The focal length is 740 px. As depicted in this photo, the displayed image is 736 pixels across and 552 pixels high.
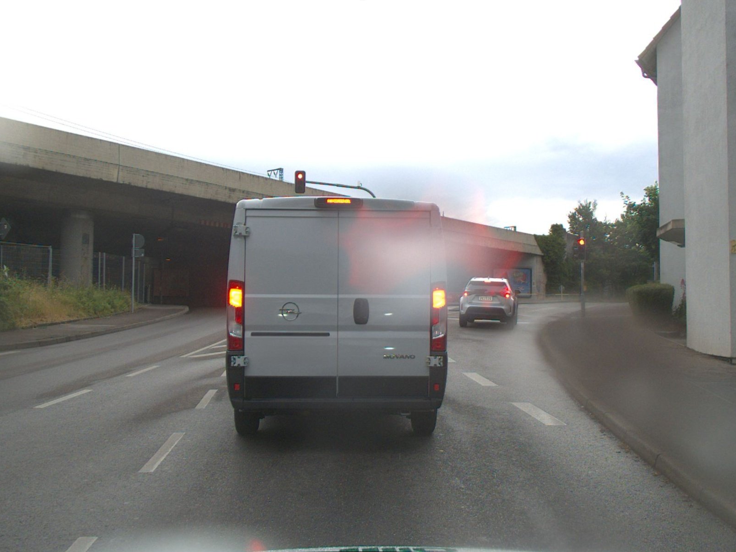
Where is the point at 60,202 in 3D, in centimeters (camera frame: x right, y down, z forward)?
(-1456, -334, 3497)

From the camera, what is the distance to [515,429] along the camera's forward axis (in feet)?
25.2

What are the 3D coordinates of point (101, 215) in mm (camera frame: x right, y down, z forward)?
(-14129, -3028, 39247)

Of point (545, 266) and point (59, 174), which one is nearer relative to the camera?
point (59, 174)

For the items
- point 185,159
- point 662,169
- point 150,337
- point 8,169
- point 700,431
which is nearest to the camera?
point 700,431

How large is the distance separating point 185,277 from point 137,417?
66.6 metres

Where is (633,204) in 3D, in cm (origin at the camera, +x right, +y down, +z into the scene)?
(1197, -310, 3362)

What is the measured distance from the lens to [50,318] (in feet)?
74.5

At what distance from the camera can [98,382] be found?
36.5ft

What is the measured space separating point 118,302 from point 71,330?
27.8 feet

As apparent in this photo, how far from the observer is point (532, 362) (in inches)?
551

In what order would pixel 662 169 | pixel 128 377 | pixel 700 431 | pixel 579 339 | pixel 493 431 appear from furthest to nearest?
pixel 662 169, pixel 579 339, pixel 128 377, pixel 493 431, pixel 700 431

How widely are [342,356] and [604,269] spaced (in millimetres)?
75459

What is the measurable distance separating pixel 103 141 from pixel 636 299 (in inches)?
956

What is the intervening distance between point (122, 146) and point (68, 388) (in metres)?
26.3

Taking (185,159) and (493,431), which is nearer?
(493,431)

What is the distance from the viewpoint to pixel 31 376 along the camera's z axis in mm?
11819

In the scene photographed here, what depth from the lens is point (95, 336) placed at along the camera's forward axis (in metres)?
20.7

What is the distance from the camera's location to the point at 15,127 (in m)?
30.6

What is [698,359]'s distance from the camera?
42.5 ft

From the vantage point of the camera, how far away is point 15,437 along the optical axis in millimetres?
7281

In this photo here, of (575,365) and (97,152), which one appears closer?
(575,365)

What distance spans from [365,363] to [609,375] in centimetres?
573
